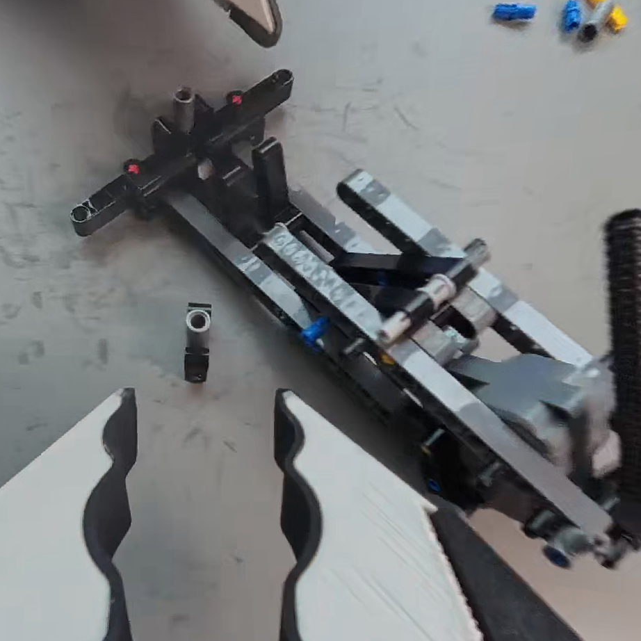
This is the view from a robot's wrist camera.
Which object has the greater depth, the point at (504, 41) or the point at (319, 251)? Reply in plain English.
The point at (504, 41) is farther.

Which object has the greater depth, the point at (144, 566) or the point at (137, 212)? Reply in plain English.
The point at (137, 212) is farther.

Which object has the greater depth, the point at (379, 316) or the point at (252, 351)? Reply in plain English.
The point at (252, 351) is farther.

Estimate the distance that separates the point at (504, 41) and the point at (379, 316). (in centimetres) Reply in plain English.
About 17.7 cm.

